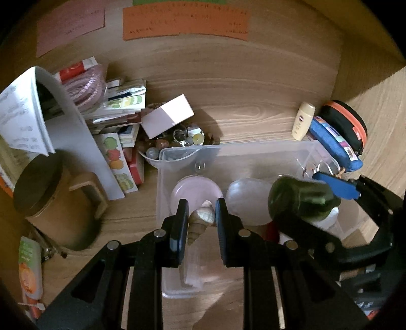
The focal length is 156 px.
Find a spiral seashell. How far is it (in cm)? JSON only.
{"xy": [199, 221], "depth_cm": 11.7}
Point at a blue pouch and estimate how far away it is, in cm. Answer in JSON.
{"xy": [332, 142], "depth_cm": 25.8}
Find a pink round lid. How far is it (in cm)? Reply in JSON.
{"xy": [194, 189], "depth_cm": 16.5}
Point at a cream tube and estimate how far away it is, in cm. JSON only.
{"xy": [302, 122], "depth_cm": 31.3}
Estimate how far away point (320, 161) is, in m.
0.209
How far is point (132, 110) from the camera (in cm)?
14.6
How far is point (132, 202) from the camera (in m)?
0.213
